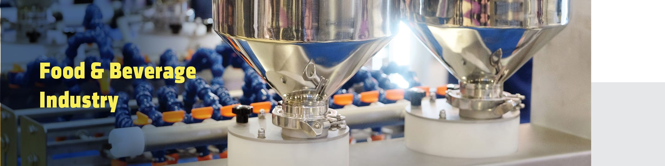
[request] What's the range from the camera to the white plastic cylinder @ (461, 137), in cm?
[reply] 123.4 cm
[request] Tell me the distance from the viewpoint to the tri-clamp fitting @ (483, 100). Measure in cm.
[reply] 123.0 cm
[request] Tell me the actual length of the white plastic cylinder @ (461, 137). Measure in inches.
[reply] 5.8 in
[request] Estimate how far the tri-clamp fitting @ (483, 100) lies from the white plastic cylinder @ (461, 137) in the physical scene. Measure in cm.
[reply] 5.5 cm
